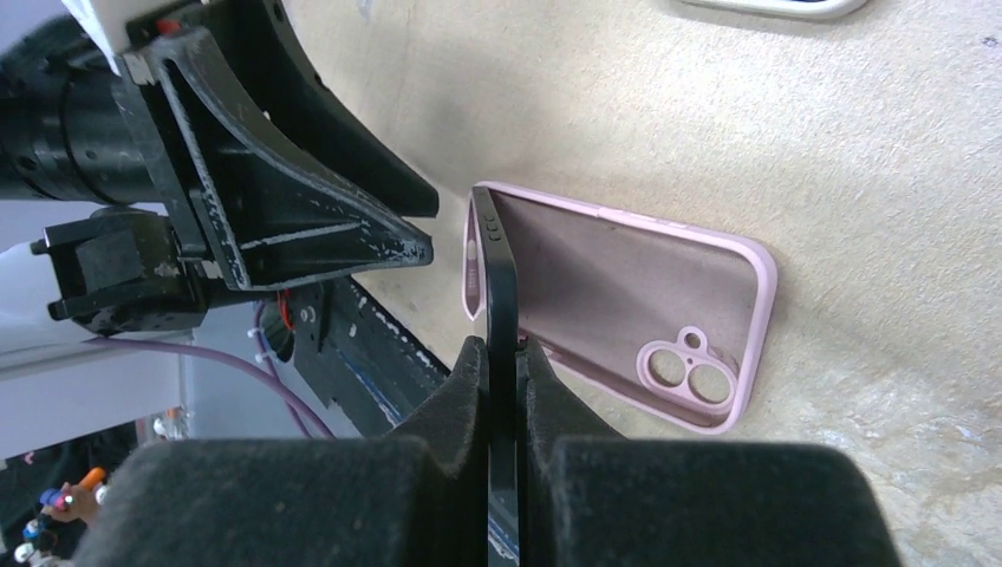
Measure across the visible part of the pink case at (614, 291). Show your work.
Physical span ≈ 7.7 cm
Endpoints: (594, 384), (632, 213)
Apparent span = sqrt((632 - 594)^2 + (384 - 213)^2) = 175 px
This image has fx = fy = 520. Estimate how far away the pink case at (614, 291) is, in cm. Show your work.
Distance from the camera = focal length * physical span / apparent span = 520 * 7.7 / 175 = 22.9 cm
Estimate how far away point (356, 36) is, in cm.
32.0
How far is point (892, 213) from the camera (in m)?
0.15
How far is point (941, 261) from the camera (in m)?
0.14
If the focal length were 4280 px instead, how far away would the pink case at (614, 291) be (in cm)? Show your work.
Distance from the camera = focal length * physical span / apparent span = 4280 * 7.7 / 175 = 188.3 cm
